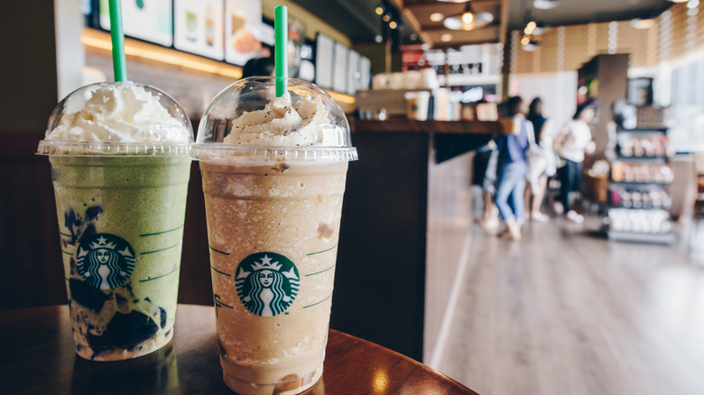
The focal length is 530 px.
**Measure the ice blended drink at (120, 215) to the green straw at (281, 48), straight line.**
157mm

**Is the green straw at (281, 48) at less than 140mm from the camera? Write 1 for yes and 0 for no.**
0

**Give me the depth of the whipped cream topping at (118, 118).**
368mm

